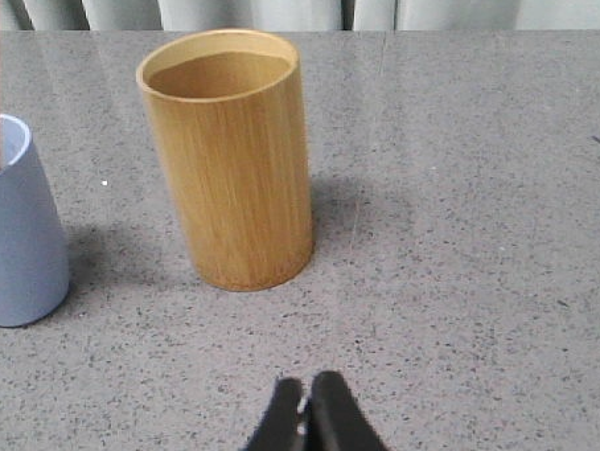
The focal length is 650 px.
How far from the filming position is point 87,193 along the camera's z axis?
473 mm

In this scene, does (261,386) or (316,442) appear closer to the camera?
(316,442)

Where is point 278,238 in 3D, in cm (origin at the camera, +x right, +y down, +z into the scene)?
(-1.2, 0.7, 36.4)

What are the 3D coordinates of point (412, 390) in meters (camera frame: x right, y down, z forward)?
(0.057, 0.083, 0.323)

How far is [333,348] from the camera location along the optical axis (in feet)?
1.140

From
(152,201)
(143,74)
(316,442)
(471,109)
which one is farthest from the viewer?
(471,109)

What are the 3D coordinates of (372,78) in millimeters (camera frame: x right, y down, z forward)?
(63, -129, 577)

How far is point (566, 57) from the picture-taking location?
580 millimetres

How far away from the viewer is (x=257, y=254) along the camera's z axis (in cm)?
36.4

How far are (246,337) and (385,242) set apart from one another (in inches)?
4.37

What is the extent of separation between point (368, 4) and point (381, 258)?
13.24 inches

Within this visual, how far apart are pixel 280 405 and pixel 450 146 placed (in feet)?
1.364

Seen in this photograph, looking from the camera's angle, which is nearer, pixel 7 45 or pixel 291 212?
pixel 291 212

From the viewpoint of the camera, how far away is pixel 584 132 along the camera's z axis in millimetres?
488

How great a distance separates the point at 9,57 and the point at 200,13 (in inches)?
7.59

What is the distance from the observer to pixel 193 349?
354mm

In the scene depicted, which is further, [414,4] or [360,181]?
[414,4]

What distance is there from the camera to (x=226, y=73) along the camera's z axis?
37.1 centimetres

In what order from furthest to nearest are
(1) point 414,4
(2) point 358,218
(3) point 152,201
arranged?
(1) point 414,4
(3) point 152,201
(2) point 358,218

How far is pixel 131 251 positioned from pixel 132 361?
3.59 inches

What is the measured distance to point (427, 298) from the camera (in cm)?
37.1

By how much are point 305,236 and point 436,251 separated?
0.083 metres

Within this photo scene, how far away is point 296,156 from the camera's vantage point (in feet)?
1.138
